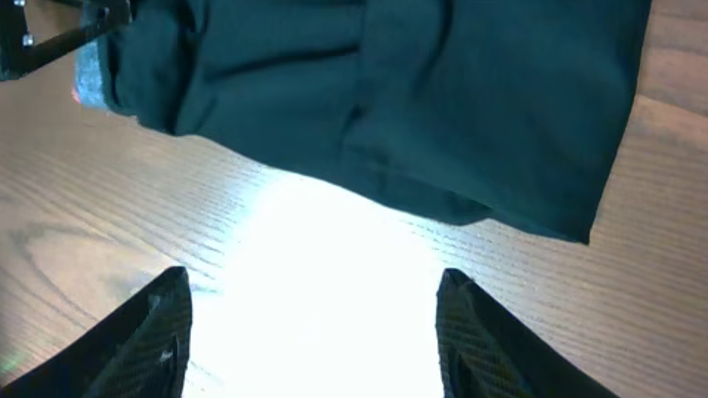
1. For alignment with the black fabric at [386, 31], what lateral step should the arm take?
Roughly 4.0 cm to the right for the black fabric at [386, 31].
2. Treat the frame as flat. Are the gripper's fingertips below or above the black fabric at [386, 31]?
In the frame, the gripper's fingertips are below the black fabric at [386, 31].
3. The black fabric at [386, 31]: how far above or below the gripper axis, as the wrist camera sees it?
That's 0.7 cm up, gripper frame.
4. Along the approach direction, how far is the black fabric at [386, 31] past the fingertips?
Close to 20.8 cm.
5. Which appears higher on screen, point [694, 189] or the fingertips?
In the photo, point [694, 189] appears higher than the fingertips.
